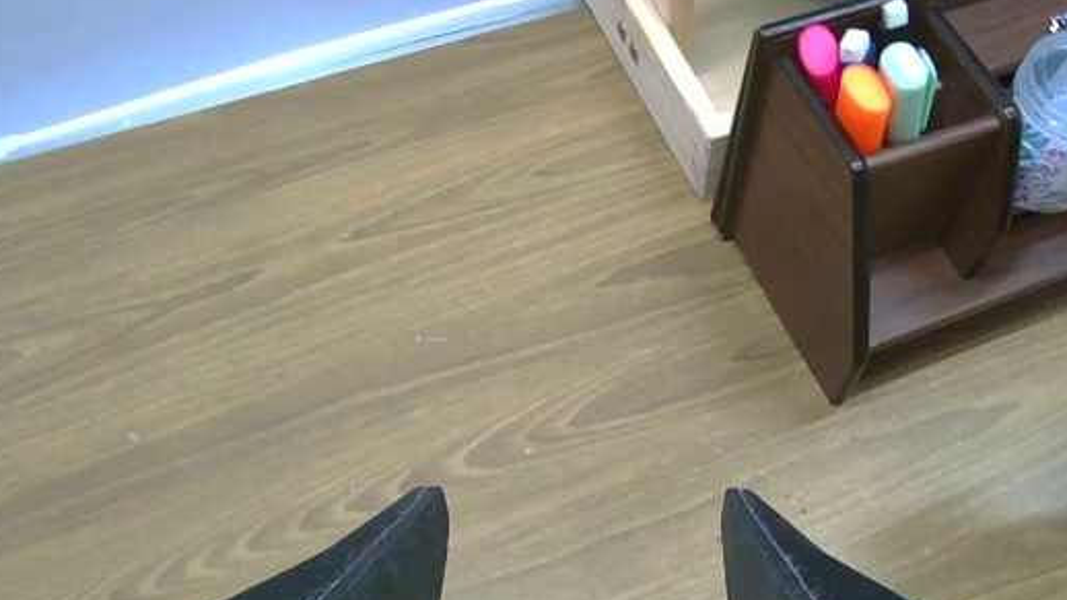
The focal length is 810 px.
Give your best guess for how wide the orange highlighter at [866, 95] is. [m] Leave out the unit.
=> 0.021
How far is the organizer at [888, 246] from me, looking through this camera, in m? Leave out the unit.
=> 0.402
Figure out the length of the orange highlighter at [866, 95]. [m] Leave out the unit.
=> 0.031
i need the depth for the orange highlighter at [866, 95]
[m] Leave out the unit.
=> 0.320
